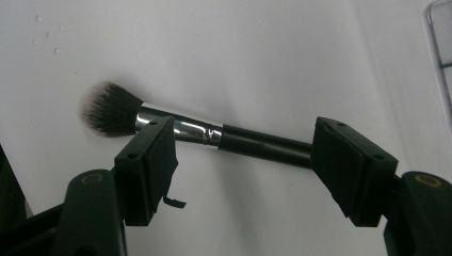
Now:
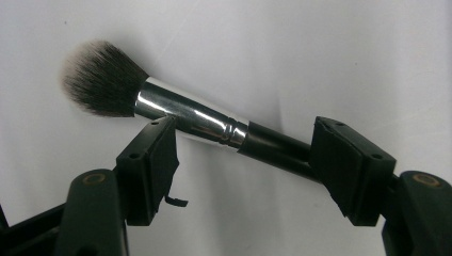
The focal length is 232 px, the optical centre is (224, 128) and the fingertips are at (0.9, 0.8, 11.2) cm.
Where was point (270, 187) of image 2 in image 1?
[254, 180]
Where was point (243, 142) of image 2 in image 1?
[220, 140]
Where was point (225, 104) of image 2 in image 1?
[204, 114]
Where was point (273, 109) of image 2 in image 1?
[242, 113]
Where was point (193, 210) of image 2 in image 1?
[189, 213]
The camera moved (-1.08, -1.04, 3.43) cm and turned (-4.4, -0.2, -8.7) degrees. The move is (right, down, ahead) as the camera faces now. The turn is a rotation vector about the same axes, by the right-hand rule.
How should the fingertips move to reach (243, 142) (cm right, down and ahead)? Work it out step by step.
In image 1: (220, 140)
Lens distortion: small
Without the rotation = (220, 140) rotated by (4.4, 0.2, 8.7) degrees = (220, 122)
Shift in x = 220 − 243 = -23 px
Pixels from centre = 220 − 224 = -4 px
Depth = (focal length × move right − pixels from centre × move ahead) ÷ shift = (232 × (-1.08) − (-4) × 3.43) ÷ (-23) = (-250.56 − (-13.72)) ÷ (-23) = -236.84 ÷ (-23) = 10.3 cm
Right of the camera = (x − centre x) × depth ÷ focal length = (243 − 224) × 10.3 ÷ 232 = 0.8 cm
Down from the camera = (y − centre y) × depth ÷ focal length = (142 − 128) × 10.3 ÷ 232 = 0.6 cm
Offset = (right, down, depth) − fingertips = (0.8, 0.6, 10.3) − (0.9, 0.8, 11.2) = (-0.1, -0.2, -0.9) cm
Between the fingers? yes
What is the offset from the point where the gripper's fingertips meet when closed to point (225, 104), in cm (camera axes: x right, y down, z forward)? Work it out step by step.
In image 1: (204, 114)
Lens distortion: small
Without the rotation = (204, 114) rotated by (4.4, 0.2, 8.7) degrees = (208, 93)
Shift in x = 208 − 225 = -17 px
Pixels from centre = 208 − 224 = -16 px
Depth = (focal length × move right − pixels from centre × move ahead) ÷ shift = (232 × (-1.08) − (-16) × 3.43) ÷ (-17) = (-250.56 − (-54.88)) ÷ (-17) = -195.68 ÷ (-17) = 11.5 cm
Right of the camera = (x − centre x) × depth ÷ focal length = (225 − 224) × 11.5 ÷ 232 = 0.0 cm
Down from the camera = (y − centre y) × depth ÷ focal length = (104 − 128) × 11.5 ÷ 232 = -1.2 cm
Offset = (right, down, depth) − fingertips = (0.0, -1.2, 11.5) − (0.9, 0.8, 11.2) = (-0.9, -2.0, 0.3) cm
Between the fingers? no
